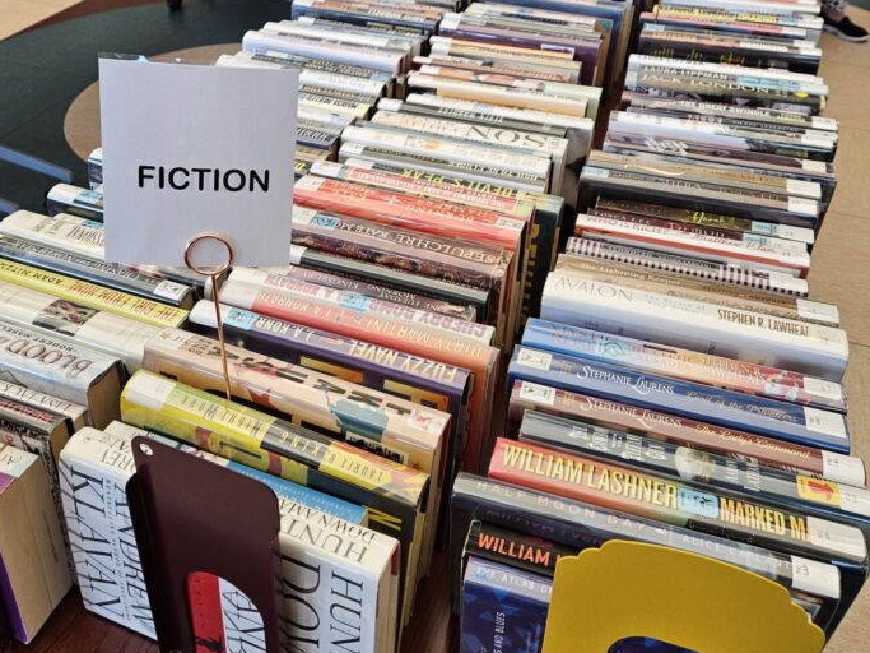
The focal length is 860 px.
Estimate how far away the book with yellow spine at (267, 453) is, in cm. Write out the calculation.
Endpoints: (135, 373), (419, 582)
True size ≈ 33.7 cm
Size in the image = √((419 − 135)² + (582 − 373)²) = 353 px
Distance = focal length × true size ÷ size in the image = 860 × 33.7 ÷ 353 = 82.1 cm
